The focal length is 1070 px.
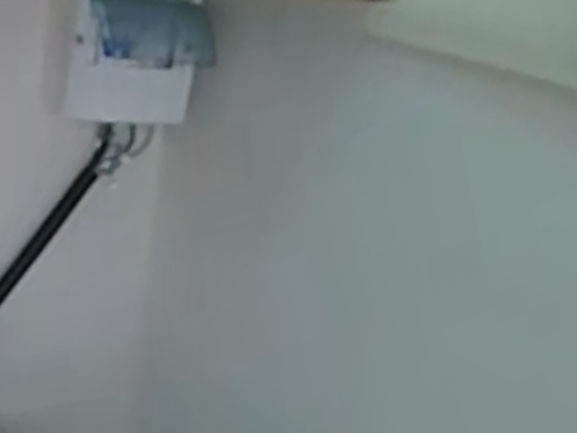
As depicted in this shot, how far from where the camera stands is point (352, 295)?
1.17 metres

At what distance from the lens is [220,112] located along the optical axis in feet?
3.43

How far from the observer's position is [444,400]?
3.875 ft

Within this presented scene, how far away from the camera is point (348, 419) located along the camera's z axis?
1.21m

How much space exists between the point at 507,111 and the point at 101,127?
37.0 cm

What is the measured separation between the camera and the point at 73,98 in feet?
3.26

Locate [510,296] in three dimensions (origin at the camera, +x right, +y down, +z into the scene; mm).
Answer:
(211, 79, 1098)

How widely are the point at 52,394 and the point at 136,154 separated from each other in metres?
0.29

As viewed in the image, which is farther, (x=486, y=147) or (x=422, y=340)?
(x=422, y=340)

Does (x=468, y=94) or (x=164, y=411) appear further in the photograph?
(x=164, y=411)

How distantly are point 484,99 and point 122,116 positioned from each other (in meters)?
0.33

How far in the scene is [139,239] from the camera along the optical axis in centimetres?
111.9

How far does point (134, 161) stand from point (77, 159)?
0.190 ft

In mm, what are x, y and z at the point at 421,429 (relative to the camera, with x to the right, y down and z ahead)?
(141, 232, 1202)

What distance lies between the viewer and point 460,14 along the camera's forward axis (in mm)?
884

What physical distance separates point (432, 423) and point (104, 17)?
564 millimetres

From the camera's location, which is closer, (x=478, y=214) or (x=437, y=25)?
(x=437, y=25)

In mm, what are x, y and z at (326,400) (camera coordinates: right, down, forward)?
(40, 203, 1207)

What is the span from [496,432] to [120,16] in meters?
0.57

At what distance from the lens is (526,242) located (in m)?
1.06

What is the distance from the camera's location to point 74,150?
3.445 feet

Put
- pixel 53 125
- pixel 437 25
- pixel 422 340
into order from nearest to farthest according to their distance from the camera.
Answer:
pixel 437 25, pixel 53 125, pixel 422 340

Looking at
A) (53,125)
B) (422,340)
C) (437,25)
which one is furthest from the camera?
(422,340)
